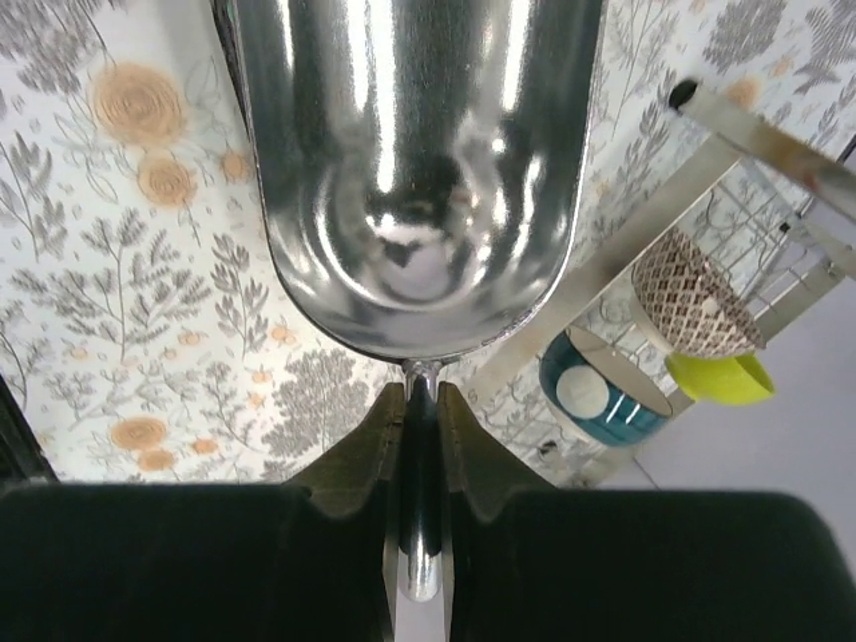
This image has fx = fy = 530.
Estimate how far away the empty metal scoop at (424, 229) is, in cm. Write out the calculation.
True span ≈ 5.6 cm
Opposite edges: (268, 229), (573, 229)
Span in pixels = 573 - 268 = 305 px
Depth = focal length * true span / span in pixels = 530 * 5.6 / 305 = 9.7 cm
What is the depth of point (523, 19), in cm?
7.9
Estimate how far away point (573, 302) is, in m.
0.40
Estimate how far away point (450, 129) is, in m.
0.09
